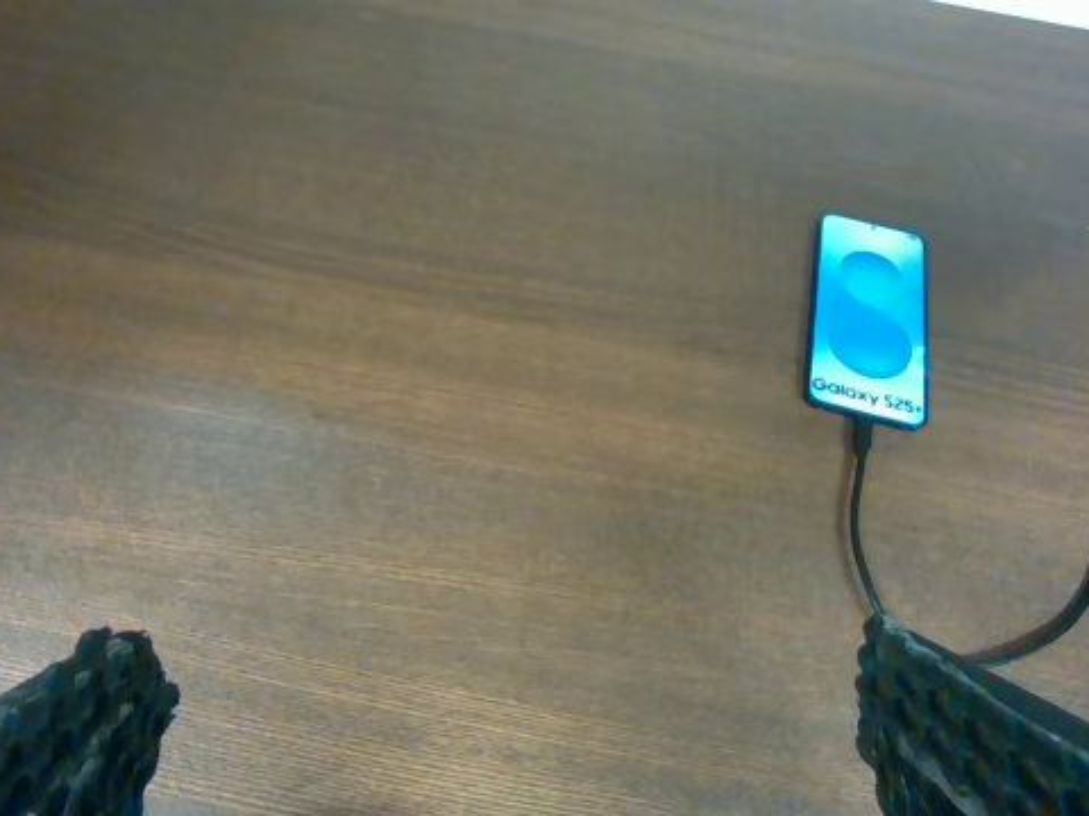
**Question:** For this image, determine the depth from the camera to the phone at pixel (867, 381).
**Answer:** ~45.7 cm

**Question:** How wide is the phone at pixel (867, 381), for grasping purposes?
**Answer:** ~7.6 cm

